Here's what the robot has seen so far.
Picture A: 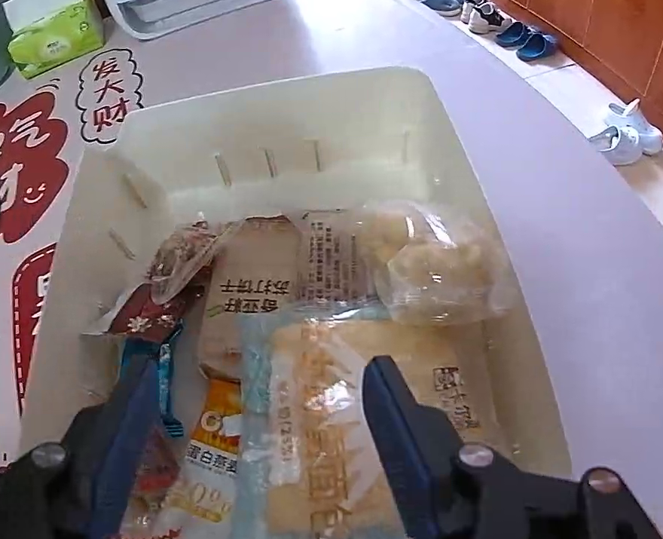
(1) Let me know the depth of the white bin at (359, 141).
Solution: 0.340 m
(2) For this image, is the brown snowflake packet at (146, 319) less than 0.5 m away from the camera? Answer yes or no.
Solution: yes
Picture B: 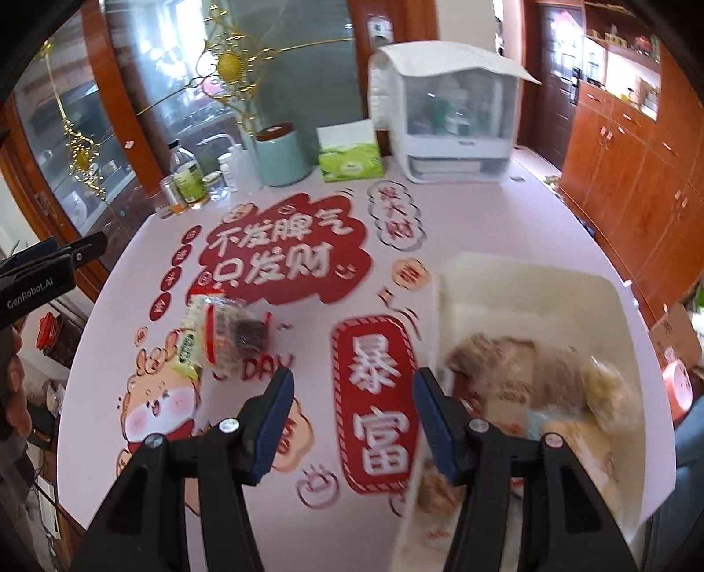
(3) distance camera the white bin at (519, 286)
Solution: 0.271 m
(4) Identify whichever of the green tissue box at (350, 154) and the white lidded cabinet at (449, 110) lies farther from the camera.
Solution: the green tissue box
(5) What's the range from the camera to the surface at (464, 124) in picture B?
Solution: 0.393 m
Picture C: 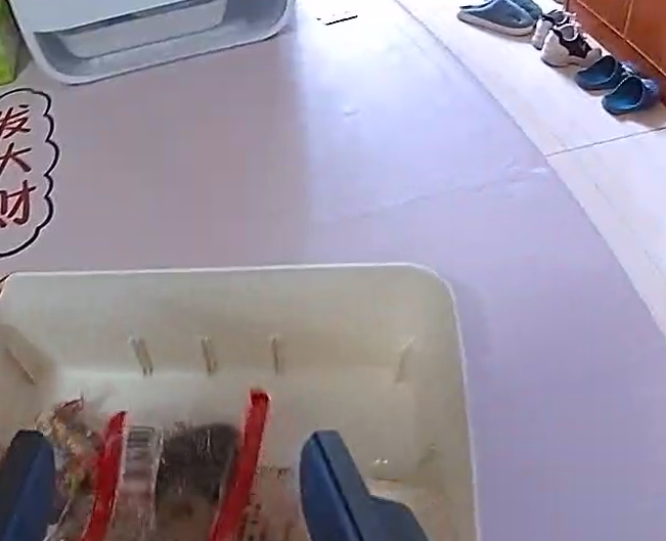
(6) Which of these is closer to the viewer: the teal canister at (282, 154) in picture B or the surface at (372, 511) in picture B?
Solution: the surface at (372, 511) in picture B
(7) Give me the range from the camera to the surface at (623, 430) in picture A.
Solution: 0.238 m
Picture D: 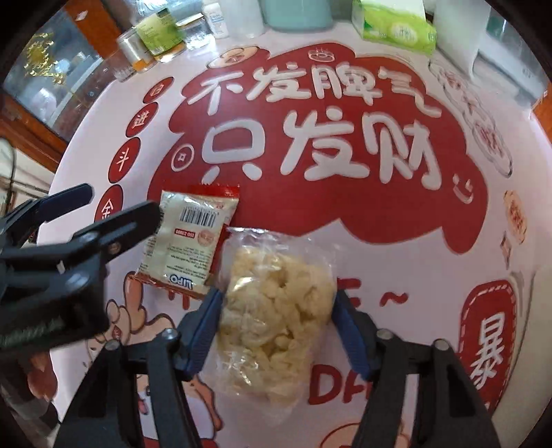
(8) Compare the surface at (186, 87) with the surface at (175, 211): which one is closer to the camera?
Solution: the surface at (175, 211)
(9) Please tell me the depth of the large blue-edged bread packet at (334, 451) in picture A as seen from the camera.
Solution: 0.169 m
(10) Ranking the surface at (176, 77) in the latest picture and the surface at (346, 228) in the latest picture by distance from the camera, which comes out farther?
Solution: the surface at (176, 77) in the latest picture
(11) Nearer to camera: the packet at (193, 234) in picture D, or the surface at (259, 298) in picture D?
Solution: the surface at (259, 298) in picture D
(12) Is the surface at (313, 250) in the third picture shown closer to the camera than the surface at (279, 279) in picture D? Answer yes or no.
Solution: no
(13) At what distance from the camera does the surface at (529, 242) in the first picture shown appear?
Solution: 0.315 m
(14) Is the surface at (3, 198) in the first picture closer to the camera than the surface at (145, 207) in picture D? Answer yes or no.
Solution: no
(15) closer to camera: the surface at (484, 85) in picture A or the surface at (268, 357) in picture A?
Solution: the surface at (268, 357) in picture A
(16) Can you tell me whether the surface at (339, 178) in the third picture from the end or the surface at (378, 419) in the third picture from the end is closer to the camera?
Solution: the surface at (378, 419) in the third picture from the end
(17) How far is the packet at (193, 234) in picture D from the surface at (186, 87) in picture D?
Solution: 0.217 m
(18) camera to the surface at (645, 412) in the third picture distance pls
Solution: 0.336 m
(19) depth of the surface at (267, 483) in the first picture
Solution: 0.171 m
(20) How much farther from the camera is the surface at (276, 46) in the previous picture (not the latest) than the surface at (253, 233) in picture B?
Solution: 0.083 m
